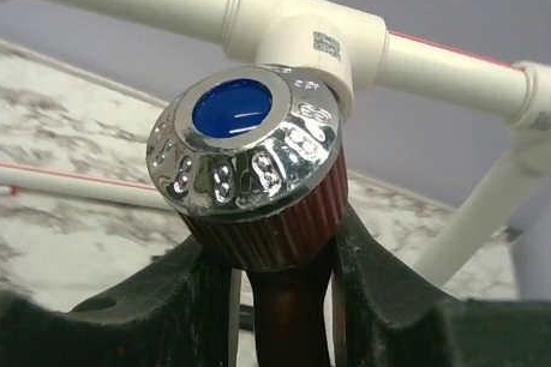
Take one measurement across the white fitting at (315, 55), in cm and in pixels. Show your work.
Physical span ≈ 3.6 cm
Endpoints: (270, 27), (352, 79)
Span in pixels = √((352 − 270)² + (79 − 27)²) = 97 px
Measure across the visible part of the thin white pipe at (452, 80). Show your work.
Physical span ≈ 2.3 cm
Endpoints: (447, 102), (461, 51)
Span in pixels = √((461 − 447)² + (102 − 51)²) = 53 px
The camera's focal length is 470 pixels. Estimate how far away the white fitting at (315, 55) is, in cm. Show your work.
Distance = focal length × physical span ÷ span in pixels = 470 × 3.6 ÷ 97 = 17.4 cm
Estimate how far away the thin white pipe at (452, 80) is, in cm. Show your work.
Distance = focal length × physical span ÷ span in pixels = 470 × 2.3 ÷ 53 = 20.4 cm
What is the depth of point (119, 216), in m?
0.542
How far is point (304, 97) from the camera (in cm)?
9.4
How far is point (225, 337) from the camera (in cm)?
10.0
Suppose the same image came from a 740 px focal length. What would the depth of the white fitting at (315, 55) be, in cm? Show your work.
Distance = focal length × physical span ÷ span in pixels = 740 × 3.6 ÷ 97 = 27.5 cm
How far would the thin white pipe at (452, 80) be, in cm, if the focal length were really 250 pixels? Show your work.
Distance = focal length × physical span ÷ span in pixels = 250 × 2.3 ÷ 53 = 10.8 cm
